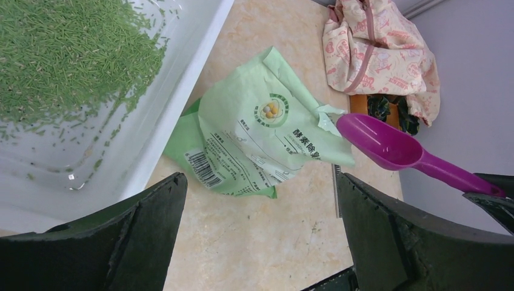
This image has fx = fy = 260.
Question: How far apart sideways are the gripper tips and the scoop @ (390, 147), and in what direction?
Answer: 0.183 meters right

Question: Measured only along the gripper's pointing direction, how far away from the fingertips is the scoop?
Answer: 0.156 meters

